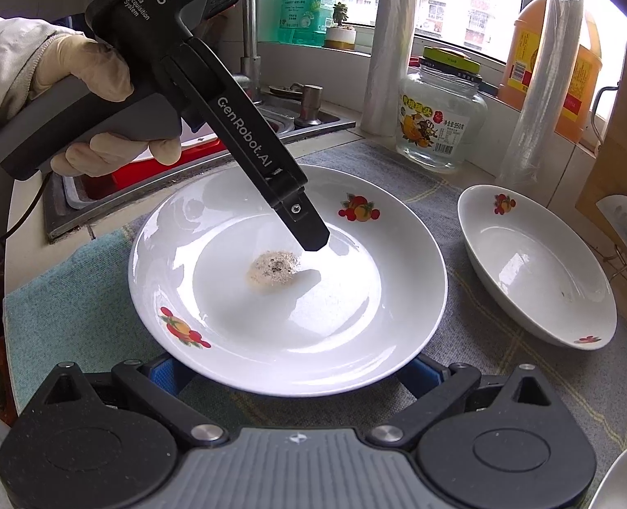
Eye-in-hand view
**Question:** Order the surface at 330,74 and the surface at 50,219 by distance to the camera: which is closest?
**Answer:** The surface at 50,219.

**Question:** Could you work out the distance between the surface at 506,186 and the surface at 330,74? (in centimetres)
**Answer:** 36.6 cm.

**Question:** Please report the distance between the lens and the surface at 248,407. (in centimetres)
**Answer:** 12.6 cm.

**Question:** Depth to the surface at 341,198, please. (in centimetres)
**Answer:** 20.8 cm.

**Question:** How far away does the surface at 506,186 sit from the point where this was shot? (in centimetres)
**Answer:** 31.1 cm.

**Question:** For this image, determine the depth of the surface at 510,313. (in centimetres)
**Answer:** 16.2 cm.

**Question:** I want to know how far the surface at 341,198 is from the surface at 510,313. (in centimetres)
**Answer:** 13.7 cm.

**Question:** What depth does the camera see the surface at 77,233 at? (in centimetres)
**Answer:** 20.4 cm.

